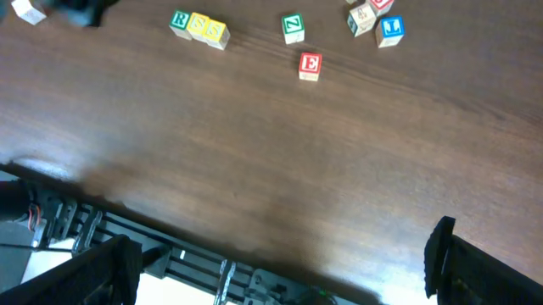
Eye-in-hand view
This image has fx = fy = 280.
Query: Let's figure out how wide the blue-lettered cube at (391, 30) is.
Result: I'd put it at 0.038 m.
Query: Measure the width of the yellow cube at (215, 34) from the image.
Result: It's about 0.039 m across.
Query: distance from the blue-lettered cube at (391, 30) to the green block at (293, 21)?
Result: Close to 0.147 m.
